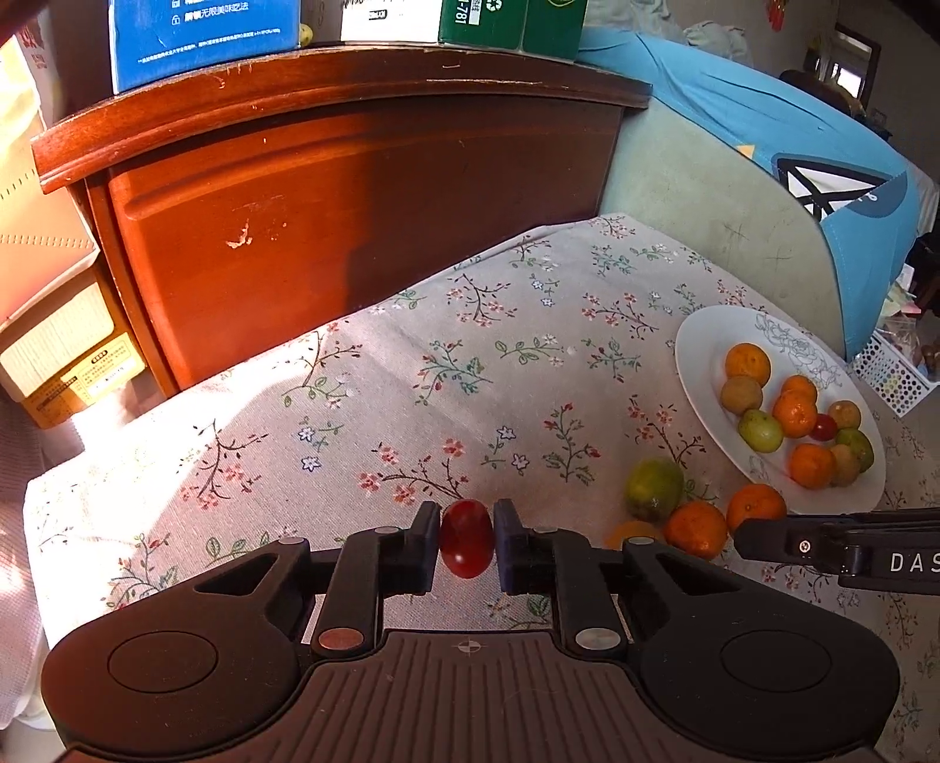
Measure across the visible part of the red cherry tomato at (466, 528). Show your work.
Actual size ≈ 2.7 cm
Endpoints: (466, 499), (466, 578)
Size in the image = 578 - 499 = 79 px
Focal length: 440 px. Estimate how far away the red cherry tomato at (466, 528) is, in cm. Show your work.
Distance from the camera = focal length · actual size / size in the image = 440 · 2.7 / 79 = 15.0 cm
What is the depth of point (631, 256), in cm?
37.0
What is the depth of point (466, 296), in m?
0.301
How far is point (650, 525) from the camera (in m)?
0.179
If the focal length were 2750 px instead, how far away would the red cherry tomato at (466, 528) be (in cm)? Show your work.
Distance from the camera = focal length · actual size / size in the image = 2750 · 2.7 / 79 = 94.0 cm
